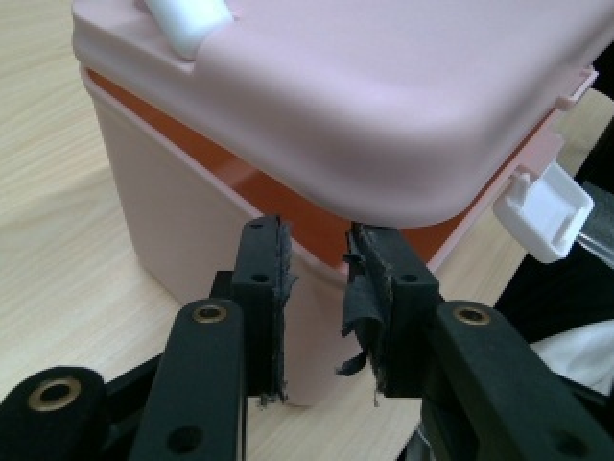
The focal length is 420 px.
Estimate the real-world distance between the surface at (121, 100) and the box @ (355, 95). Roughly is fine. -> 11 centimeters
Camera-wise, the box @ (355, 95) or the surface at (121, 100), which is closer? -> The box @ (355, 95)
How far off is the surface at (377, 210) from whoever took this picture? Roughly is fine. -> 9 centimeters
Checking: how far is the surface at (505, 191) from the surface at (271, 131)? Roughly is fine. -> 11 centimeters
